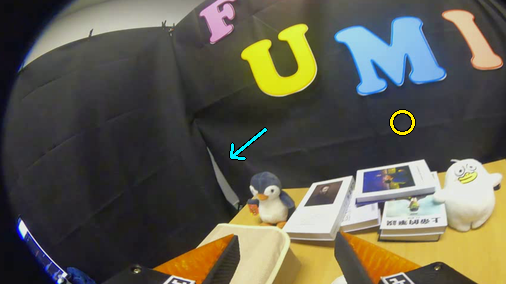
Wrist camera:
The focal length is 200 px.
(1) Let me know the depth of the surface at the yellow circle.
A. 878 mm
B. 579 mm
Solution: B
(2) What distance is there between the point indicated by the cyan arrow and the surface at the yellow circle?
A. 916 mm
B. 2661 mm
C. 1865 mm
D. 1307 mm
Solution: A
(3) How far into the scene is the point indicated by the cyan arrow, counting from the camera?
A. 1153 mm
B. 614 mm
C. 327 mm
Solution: A
